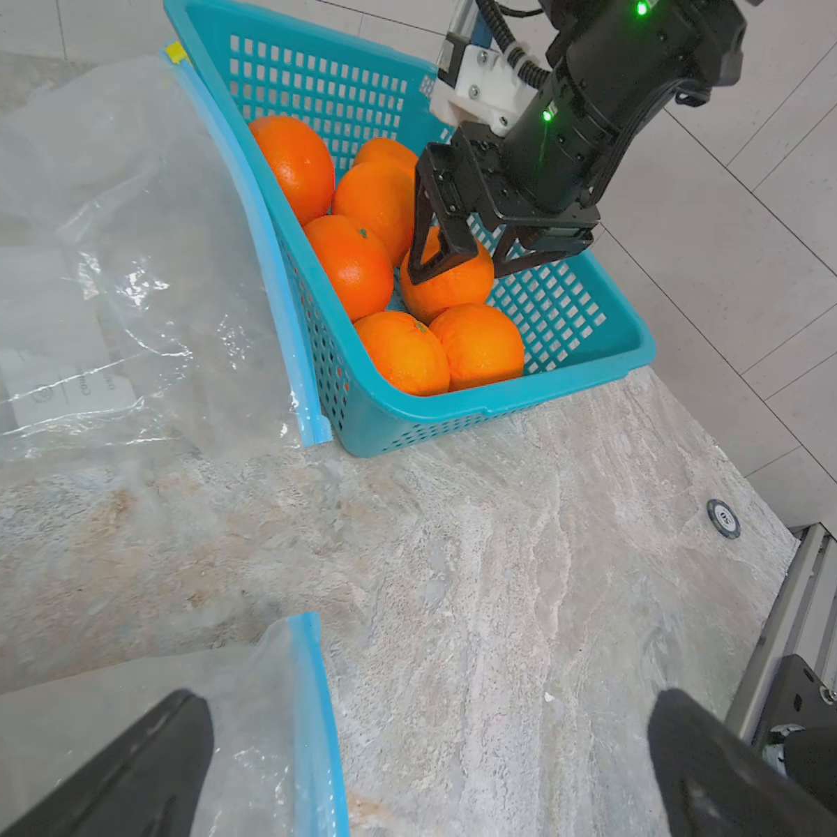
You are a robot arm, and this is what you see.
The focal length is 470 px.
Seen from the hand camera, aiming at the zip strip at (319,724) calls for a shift down.
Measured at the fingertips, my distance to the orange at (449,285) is 28.2 centimetres.
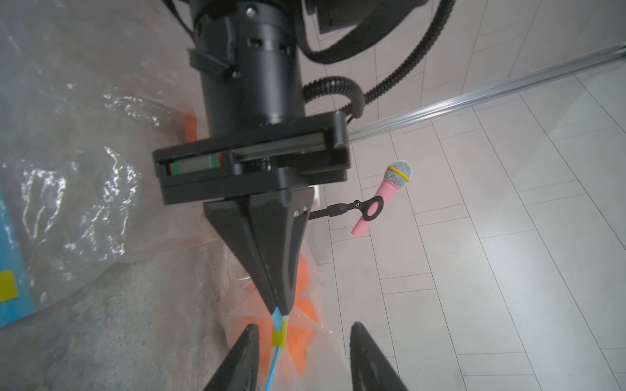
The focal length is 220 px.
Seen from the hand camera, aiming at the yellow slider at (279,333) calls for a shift down.
